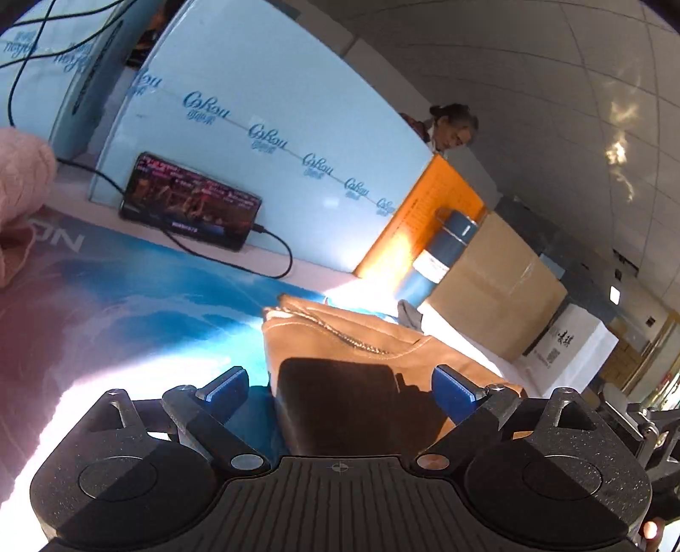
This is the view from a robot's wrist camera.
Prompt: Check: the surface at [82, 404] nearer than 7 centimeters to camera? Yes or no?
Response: no

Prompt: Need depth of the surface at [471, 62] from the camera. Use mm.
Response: The depth is 2373 millimeters.

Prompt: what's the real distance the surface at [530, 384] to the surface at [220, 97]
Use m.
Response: roughly 0.909 meters

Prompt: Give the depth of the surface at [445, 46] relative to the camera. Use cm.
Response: Close to 236.6 centimeters.

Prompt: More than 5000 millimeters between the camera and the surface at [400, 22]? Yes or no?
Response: no

